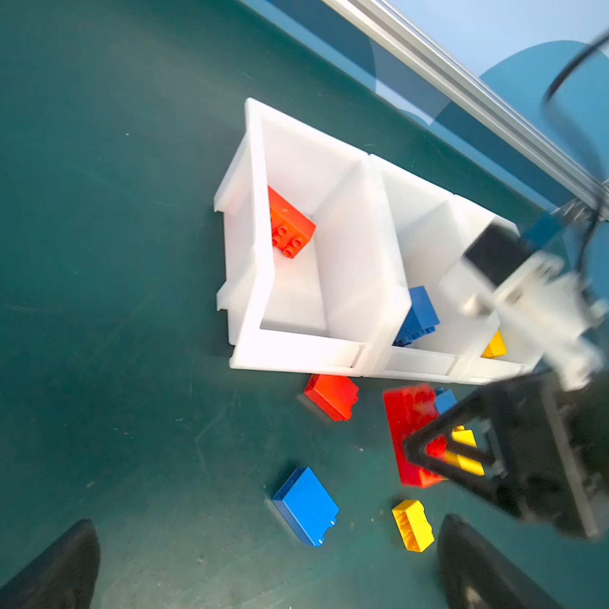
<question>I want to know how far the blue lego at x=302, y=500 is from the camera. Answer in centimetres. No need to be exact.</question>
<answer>24 cm</answer>
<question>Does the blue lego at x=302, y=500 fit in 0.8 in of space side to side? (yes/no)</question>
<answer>no</answer>
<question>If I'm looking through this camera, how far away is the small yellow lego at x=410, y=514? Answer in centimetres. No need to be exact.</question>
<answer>28 cm</answer>
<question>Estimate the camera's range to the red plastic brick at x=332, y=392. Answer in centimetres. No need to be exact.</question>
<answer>28 cm</answer>
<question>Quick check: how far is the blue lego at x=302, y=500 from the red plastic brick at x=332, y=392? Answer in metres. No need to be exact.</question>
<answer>0.08 m</answer>
